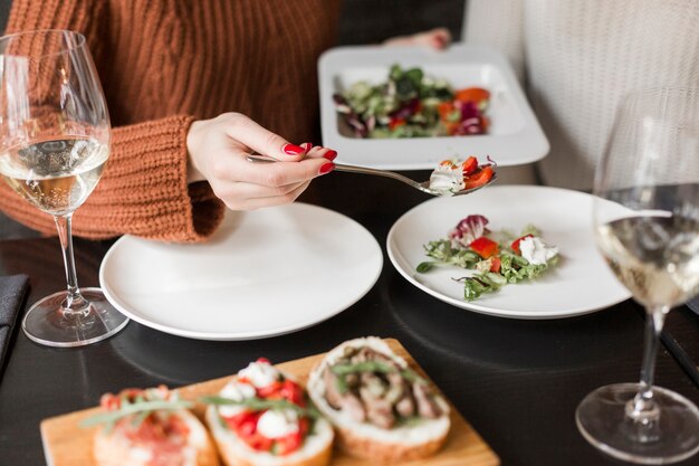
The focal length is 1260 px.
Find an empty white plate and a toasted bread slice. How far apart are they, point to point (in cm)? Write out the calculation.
Empty white plate: pixel (245, 275), depth: about 120.5 cm
Toasted bread slice: pixel (371, 431), depth: about 92.9 cm
Gap across the image: about 15.7 cm
Depth gap = 120.5 - 92.9 = 27.6 cm
Distance = sqrt(gap across the image^2 + depth gap^2) = sqrt(15.7^2 + 27.6^2) = 31.8 cm
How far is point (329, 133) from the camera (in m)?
1.533
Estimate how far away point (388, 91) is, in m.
1.723
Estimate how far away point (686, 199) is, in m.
0.931
